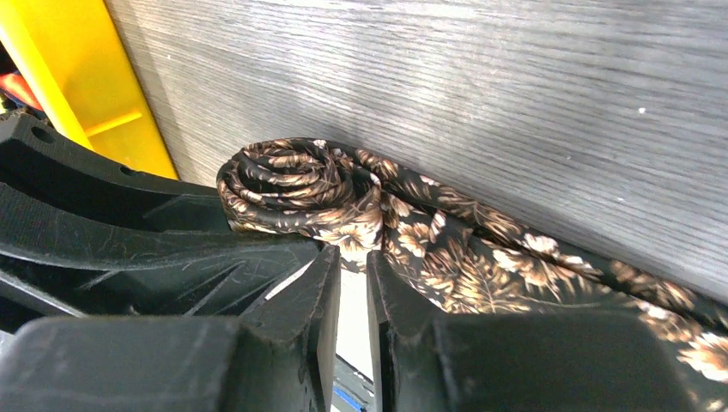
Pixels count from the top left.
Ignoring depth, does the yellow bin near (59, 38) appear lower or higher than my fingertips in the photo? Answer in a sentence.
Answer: The yellow bin near (59, 38) is higher in the photo.
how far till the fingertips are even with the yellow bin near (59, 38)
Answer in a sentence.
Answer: Projected onto the approach axis, the distance from the fingertips to the yellow bin comes to 139 mm.
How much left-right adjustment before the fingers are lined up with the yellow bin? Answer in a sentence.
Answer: The sideways correction needed to align the end effector with the yellow bin is 176 mm left.
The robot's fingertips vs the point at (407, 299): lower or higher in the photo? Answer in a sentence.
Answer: The robot's fingertips are higher in the photo.
